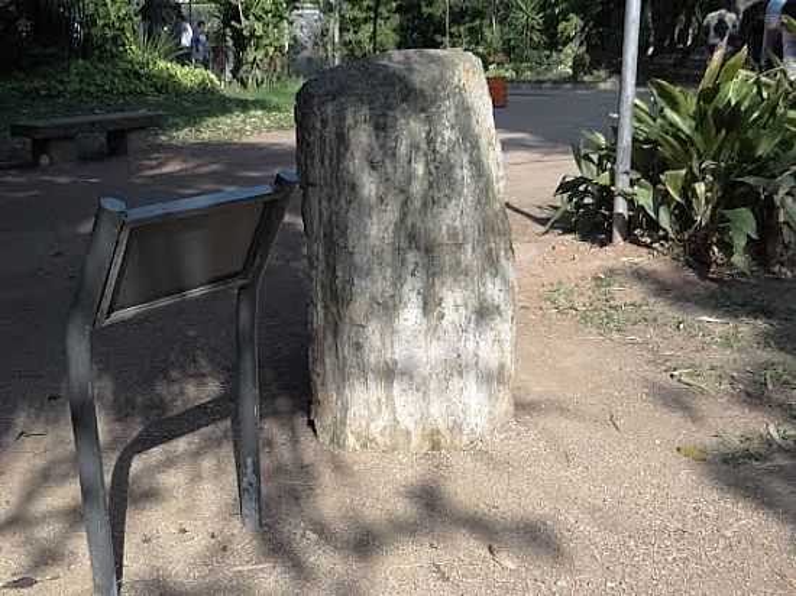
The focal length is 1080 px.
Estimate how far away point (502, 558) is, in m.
2.855
